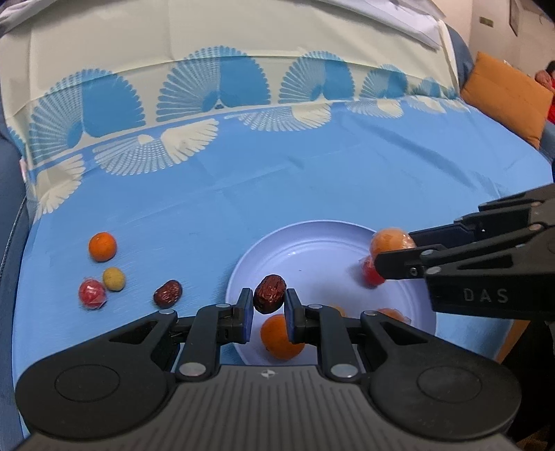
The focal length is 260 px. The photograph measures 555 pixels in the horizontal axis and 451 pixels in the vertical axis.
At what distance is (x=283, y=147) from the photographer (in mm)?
457

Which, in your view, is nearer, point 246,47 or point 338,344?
point 338,344

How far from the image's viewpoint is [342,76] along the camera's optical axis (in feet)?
2.088

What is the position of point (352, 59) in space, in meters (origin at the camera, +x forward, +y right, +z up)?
(0.619, 0.247, 0.517)

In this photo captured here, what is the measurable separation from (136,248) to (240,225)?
13.5cm

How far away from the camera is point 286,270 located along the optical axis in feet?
0.873

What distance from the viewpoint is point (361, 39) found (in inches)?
23.35

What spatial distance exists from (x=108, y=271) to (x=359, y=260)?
10.75 inches

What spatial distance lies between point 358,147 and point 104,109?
1.702 ft

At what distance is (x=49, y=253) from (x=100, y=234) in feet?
0.373

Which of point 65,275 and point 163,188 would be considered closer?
point 65,275

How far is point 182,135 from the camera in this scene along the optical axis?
1.575 ft

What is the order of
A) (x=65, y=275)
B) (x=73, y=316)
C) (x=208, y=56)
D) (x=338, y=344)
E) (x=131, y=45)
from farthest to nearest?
(x=208, y=56) > (x=131, y=45) > (x=65, y=275) > (x=73, y=316) > (x=338, y=344)

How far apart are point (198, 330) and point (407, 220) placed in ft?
1.076

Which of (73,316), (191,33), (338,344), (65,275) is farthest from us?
(191,33)

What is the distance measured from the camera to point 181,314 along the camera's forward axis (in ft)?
0.761

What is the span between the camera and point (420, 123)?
1.987 feet

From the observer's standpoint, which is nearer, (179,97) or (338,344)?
(338,344)

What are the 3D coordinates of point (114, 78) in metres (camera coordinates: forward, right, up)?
(0.378, -0.312, 0.306)

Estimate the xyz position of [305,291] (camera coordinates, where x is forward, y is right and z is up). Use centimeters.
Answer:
(25.0, 3.5, -5.9)

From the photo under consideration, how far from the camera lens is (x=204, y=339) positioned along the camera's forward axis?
75mm

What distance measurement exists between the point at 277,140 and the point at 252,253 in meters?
0.300

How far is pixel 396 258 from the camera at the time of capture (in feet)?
0.474
